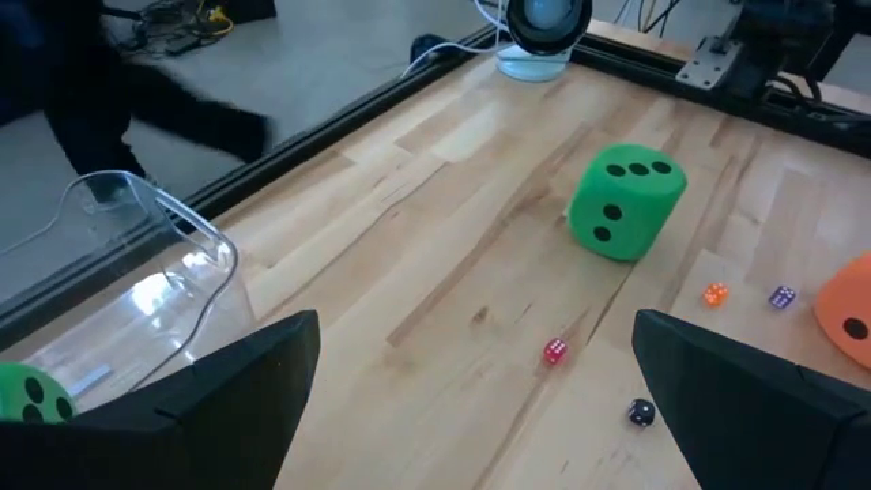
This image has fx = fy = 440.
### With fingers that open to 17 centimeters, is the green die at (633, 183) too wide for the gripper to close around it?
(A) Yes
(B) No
B

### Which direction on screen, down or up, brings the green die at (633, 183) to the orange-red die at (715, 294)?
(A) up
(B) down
B

